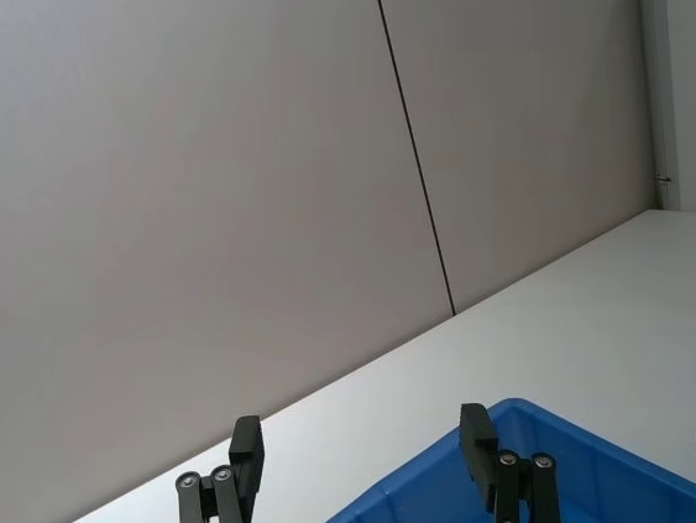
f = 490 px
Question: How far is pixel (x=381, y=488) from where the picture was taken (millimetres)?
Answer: roughly 307 millimetres

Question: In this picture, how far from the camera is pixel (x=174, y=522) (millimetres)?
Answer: roughly 424 millimetres

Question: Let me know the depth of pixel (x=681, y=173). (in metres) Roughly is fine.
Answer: roughly 0.73 metres

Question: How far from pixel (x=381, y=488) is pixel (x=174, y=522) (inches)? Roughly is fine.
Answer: roughly 9 inches

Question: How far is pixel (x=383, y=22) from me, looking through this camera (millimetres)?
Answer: roughly 546 millimetres

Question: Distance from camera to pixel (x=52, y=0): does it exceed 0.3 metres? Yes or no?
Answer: yes

